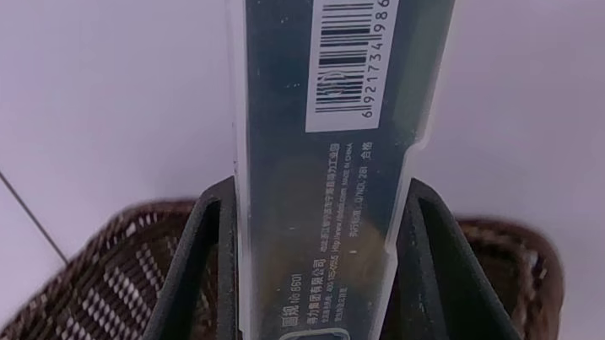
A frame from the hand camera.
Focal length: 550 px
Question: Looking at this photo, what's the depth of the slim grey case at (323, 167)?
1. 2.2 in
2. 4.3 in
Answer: 2.

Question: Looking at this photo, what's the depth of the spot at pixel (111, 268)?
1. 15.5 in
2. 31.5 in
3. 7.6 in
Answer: 1.

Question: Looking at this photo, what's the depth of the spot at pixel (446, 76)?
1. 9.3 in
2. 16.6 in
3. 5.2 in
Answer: 1.

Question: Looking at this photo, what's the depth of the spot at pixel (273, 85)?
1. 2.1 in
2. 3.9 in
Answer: 2.

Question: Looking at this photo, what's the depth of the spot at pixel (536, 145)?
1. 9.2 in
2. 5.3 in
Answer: 1.

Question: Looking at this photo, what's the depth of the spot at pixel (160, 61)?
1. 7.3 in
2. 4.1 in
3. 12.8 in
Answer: 3.

